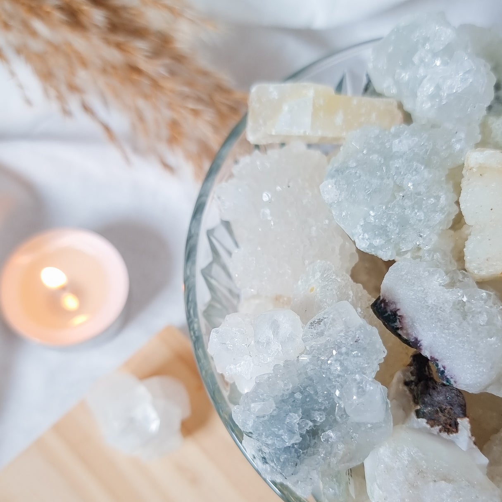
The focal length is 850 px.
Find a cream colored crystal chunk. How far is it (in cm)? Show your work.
Location: (312, 114)
Edges: (249, 114), (402, 114)
Size in pixels = 402 - 249 = 153 px
Actual size ~ 4.3 cm
Depth = focal length * actual size / size in pixels = 850 * 4.3 / 153 = 23.9 cm
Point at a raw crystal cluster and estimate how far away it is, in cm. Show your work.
Location: (319, 403)
Edges: (274, 480), (365, 324)
Size in pixels = sqrt((365 - 274)**2 + (480 - 324)**2) = 181 px
Actual size ~ 4.4 cm
Depth = focal length * actual size / size in pixels = 850 * 4.4 / 181 = 20.7 cm
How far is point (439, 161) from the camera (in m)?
0.214
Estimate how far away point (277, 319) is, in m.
0.210
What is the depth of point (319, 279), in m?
0.218
